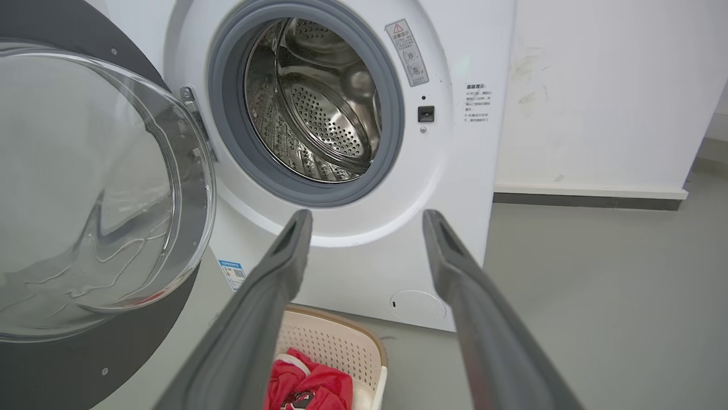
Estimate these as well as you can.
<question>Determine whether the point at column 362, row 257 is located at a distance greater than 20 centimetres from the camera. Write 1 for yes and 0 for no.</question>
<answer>1</answer>
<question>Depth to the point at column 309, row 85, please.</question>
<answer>80.1 centimetres</answer>
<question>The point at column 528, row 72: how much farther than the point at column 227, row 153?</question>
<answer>28.0 centimetres</answer>
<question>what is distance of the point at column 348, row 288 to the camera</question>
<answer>61.3 centimetres</answer>
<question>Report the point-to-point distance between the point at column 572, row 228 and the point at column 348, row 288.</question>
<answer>75.0 centimetres</answer>
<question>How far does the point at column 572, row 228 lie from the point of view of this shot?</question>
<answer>87.3 centimetres</answer>
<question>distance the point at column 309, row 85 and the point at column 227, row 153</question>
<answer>37.4 centimetres</answer>
